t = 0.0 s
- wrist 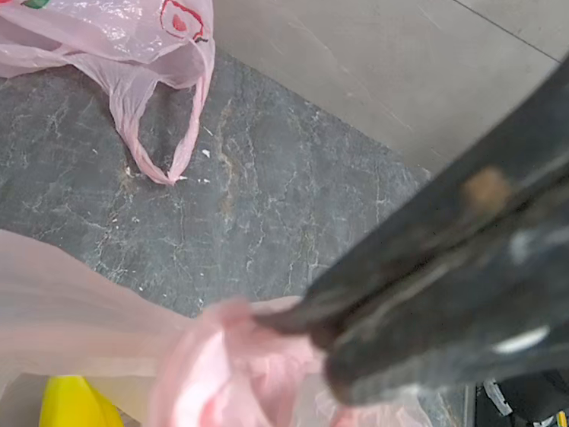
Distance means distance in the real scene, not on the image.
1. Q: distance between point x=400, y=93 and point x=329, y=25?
13.2 cm.
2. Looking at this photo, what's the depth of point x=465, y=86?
66.7 cm.
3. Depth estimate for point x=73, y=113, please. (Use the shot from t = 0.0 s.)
50.2 cm.
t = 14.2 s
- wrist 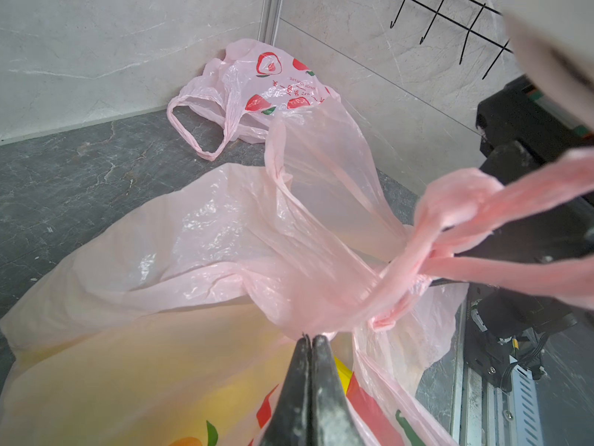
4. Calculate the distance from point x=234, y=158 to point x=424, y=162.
50.2 cm.
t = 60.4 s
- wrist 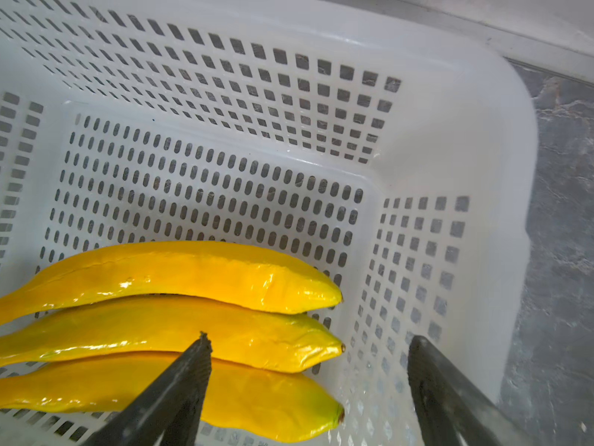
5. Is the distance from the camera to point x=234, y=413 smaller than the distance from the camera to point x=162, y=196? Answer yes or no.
Yes.
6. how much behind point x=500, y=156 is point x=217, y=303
6.3 cm.
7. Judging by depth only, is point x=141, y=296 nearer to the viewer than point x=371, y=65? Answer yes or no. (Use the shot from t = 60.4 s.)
No.
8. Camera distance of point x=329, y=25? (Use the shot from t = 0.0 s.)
67.6 cm.
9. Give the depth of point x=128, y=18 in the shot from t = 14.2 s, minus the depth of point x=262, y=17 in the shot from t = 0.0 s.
-25.7 cm.
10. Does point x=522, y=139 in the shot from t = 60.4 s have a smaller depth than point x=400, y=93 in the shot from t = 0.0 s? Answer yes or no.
Yes.
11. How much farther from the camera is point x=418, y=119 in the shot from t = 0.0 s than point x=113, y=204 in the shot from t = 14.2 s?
34.7 cm.
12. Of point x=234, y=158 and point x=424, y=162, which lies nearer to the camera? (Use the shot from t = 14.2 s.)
Point x=234, y=158.
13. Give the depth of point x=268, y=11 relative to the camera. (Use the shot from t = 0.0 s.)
69.0 cm.
